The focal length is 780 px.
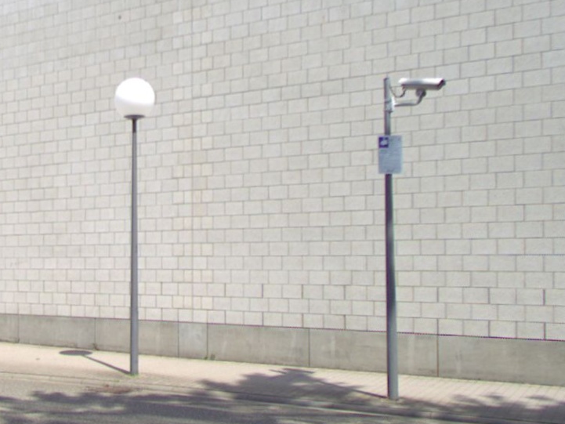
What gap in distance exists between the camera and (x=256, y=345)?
11625 millimetres

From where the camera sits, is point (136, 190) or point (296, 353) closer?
point (136, 190)

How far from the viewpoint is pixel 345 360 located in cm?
1116

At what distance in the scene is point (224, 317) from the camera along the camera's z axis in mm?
11873

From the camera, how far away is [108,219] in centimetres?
1269

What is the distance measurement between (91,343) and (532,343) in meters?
6.53

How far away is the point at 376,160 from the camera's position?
11.2 metres

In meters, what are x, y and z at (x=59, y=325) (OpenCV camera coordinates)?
(-3.76, 1.89, 12.94)

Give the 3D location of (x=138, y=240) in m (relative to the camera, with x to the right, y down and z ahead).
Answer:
(-2.31, 0.44, 12.47)

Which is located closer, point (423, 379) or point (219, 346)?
point (423, 379)

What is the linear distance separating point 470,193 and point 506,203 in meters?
0.43

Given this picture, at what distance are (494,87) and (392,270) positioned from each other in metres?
3.01

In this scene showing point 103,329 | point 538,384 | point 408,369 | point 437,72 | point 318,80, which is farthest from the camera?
point 103,329

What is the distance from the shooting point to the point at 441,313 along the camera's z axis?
1075cm

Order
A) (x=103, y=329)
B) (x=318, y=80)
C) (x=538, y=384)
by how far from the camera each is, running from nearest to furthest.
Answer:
(x=538, y=384)
(x=318, y=80)
(x=103, y=329)

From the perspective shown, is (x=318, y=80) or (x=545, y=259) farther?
(x=318, y=80)

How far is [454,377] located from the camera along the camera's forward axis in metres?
10.2

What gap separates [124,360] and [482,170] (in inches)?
207

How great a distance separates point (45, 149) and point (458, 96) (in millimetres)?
6673

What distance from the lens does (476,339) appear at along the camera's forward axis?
10599 millimetres

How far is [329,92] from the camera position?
1146cm

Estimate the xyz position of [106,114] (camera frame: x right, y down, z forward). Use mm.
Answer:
(-2884, -1592, 12805)

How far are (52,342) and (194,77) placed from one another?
195 inches
